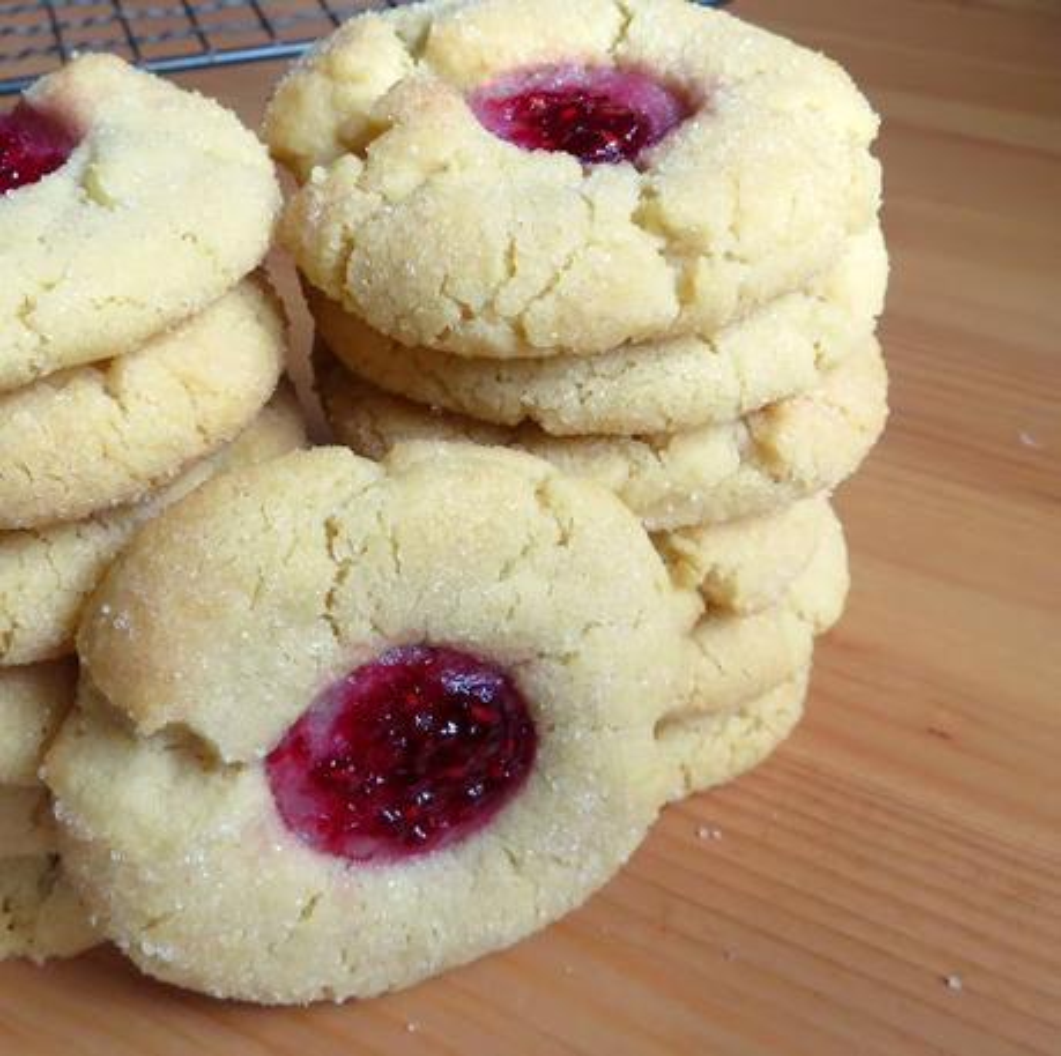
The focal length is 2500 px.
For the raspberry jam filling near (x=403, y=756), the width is 1.0 inches.
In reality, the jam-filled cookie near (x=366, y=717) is 2.5 inches wide.
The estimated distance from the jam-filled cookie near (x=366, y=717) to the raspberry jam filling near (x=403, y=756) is 0.2 inches.
